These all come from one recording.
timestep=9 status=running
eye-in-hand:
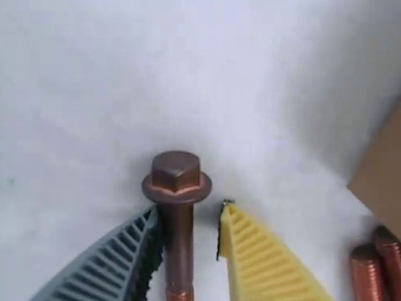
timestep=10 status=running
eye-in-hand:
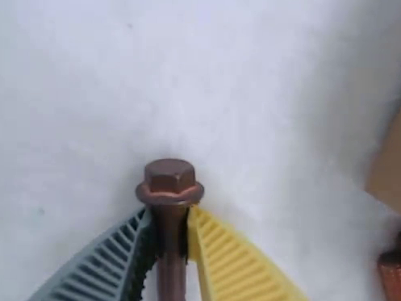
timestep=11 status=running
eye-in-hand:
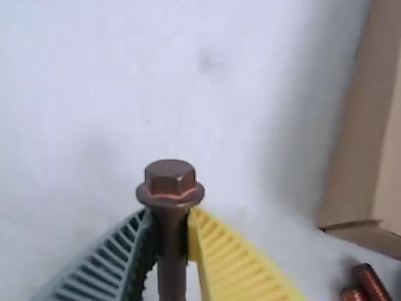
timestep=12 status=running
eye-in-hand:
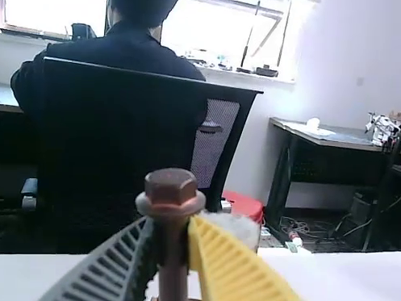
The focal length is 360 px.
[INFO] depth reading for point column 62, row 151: 0.752 metres
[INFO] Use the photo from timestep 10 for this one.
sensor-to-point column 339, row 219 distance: 0.134 metres
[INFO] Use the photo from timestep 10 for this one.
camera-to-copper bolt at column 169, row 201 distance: 0.110 metres
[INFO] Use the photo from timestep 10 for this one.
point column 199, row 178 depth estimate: 0.128 metres
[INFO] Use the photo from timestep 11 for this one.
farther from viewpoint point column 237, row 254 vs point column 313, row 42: Point column 313, row 42
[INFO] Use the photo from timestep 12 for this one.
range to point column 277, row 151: 2.232 metres
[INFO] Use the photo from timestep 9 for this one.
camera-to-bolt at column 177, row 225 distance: 0.114 metres
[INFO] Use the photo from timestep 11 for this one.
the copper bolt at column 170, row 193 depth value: 0.110 metres
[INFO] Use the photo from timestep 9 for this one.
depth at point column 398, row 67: 0.115 metres
